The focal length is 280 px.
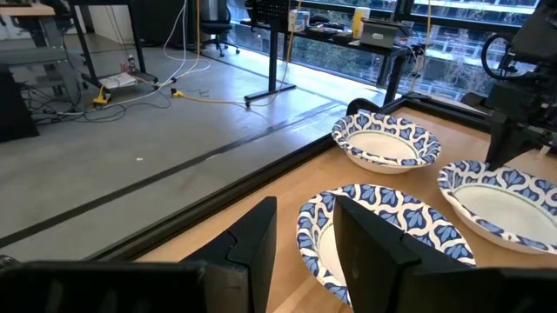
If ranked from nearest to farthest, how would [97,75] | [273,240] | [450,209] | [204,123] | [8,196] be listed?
1. [273,240]
2. [450,209]
3. [8,196]
4. [204,123]
5. [97,75]

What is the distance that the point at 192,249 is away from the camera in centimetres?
32.2

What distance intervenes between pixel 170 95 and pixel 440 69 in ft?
9.312

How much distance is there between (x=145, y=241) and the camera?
0.314m

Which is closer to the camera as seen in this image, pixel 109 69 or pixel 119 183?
pixel 119 183

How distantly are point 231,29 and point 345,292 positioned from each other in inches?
181.28

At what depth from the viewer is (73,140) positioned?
6.811 feet

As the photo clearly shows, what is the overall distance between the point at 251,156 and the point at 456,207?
5.665 feet

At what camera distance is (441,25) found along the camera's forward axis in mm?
2781

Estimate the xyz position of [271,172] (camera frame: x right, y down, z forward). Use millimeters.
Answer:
(-16, 20, 438)

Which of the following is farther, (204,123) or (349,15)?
(349,15)

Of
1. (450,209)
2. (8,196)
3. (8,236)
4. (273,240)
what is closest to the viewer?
(273,240)

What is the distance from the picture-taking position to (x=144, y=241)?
0.313 metres

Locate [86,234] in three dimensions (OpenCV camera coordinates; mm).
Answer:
(-948, 366, 1359)

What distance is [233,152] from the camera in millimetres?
2071

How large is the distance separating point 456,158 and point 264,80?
124.57 inches

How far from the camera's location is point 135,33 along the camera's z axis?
125.34 inches

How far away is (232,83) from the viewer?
333.2 cm

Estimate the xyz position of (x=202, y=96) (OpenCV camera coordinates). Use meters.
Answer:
(-0.815, -0.647, 2.911)

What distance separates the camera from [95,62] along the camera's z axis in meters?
3.465

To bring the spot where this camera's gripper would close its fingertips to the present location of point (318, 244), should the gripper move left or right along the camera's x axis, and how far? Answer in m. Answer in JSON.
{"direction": "right", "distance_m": 0.033}

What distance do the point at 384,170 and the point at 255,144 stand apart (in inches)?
69.96

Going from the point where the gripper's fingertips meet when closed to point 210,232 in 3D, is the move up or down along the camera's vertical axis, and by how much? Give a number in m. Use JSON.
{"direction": "down", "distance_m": 0.071}

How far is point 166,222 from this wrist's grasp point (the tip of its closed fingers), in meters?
0.277

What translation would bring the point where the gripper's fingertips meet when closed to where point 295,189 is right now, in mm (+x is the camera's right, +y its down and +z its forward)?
(11, 27, 316)

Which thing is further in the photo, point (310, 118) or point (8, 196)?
point (310, 118)

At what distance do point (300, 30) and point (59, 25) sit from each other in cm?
209.2
